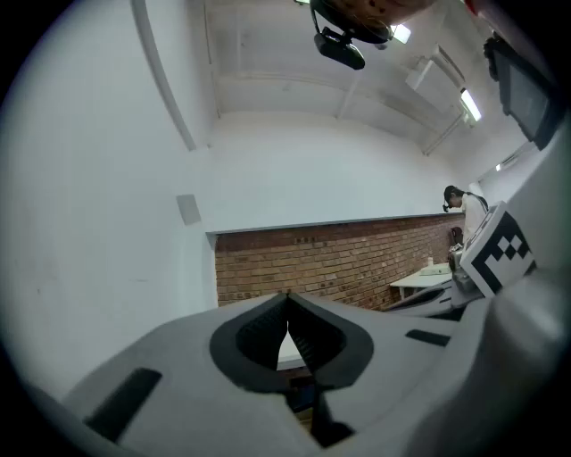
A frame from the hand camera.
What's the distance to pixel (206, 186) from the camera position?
Looks like 1034 millimeters.
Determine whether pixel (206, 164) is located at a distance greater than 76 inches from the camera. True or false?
false
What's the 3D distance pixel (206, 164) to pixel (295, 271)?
It's about 1208 millimeters.
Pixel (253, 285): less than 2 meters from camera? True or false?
true
